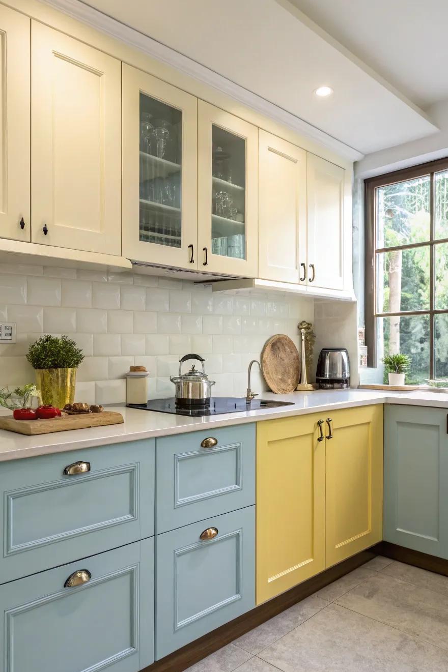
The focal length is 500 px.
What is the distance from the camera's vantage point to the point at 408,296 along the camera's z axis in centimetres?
335

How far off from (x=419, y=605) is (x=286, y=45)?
256cm

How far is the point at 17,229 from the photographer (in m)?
1.70

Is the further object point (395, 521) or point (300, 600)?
point (395, 521)

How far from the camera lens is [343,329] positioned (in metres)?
3.46

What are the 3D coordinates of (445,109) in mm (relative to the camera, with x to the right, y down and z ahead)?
(1316, -1347, 3001)

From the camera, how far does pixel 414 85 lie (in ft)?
9.28

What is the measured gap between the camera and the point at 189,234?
2263mm

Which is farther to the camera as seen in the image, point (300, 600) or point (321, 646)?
point (300, 600)

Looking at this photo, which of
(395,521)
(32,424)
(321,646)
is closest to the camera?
(32,424)

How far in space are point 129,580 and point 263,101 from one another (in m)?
2.30

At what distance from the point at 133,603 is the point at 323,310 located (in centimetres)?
243

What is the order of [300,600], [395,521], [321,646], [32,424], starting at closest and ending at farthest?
1. [32,424]
2. [321,646]
3. [300,600]
4. [395,521]

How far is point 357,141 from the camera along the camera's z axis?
3.19 m

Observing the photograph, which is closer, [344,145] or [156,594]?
[156,594]

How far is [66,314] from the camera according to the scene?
2.17m

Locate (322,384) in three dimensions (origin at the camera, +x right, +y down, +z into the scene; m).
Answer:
(0.66, 0.32, 3.36)

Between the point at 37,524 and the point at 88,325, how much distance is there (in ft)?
3.43

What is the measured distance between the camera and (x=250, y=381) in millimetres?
2775

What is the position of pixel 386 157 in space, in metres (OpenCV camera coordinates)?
(1.07, -1.17, 3.32)

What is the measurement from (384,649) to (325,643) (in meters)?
0.23

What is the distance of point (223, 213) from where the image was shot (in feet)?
7.99

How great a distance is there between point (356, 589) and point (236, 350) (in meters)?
1.38
